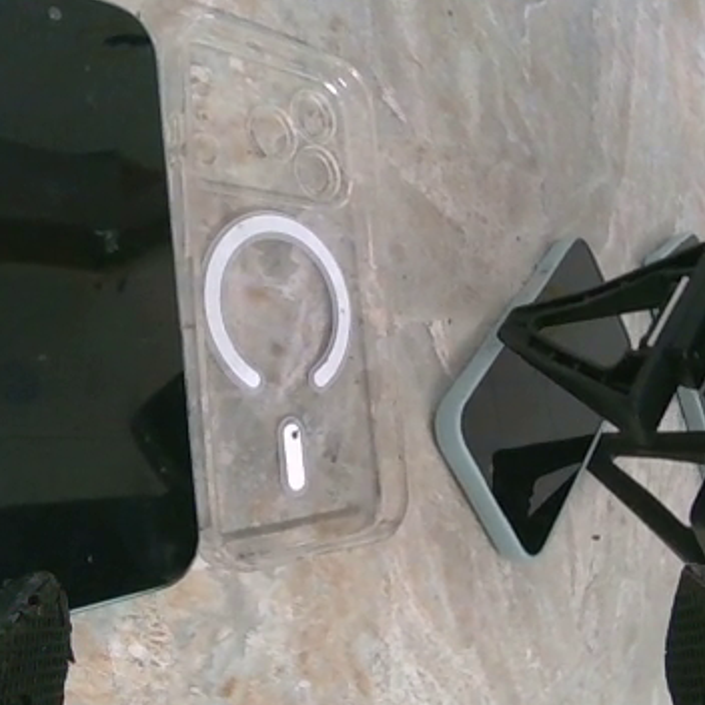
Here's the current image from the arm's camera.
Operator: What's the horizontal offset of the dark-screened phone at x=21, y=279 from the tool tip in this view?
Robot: I need to move sideways to line up with the dark-screened phone at x=21, y=279, and the move is 7.6 cm left.
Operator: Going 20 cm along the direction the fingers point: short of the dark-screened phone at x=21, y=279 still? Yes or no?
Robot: no
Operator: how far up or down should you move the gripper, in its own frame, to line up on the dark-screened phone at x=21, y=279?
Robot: Seen from the wrist camera, the dark-screened phone at x=21, y=279 sits off the gripper axis vertically, at 0.6 cm up.
